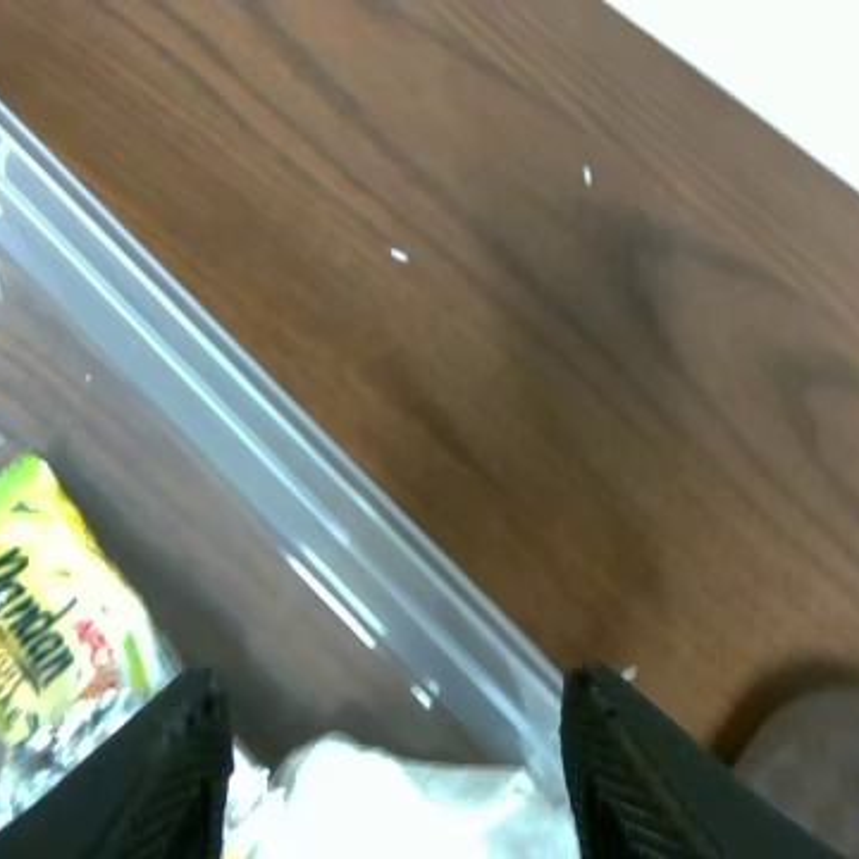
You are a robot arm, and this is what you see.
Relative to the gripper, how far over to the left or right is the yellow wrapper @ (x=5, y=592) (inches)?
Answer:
left by 4 inches
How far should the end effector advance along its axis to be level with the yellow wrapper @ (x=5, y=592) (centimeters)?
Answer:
10 centimeters
